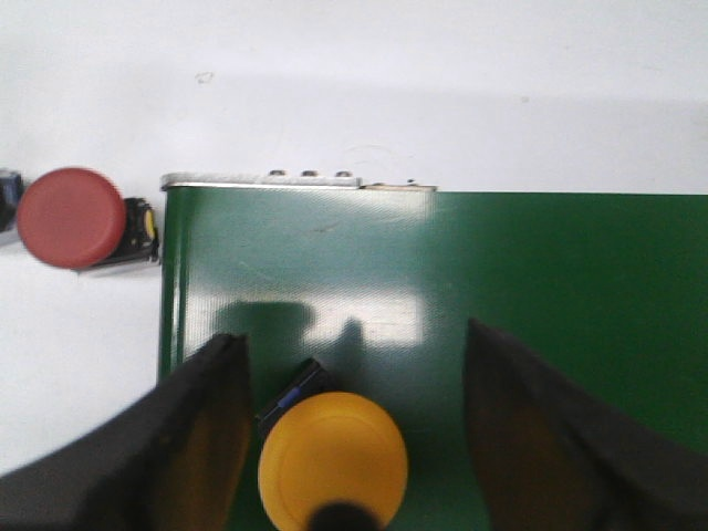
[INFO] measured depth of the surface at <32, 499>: 6.1 centimeters
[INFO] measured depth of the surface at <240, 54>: 29.5 centimeters
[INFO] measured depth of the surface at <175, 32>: 29.2 centimeters
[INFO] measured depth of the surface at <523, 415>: 9.3 centimeters
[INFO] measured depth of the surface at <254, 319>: 21.2 centimeters
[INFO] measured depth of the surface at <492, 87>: 31.2 centimeters
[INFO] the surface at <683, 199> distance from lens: 24.3 centimeters
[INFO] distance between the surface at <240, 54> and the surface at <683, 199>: 22.9 centimeters
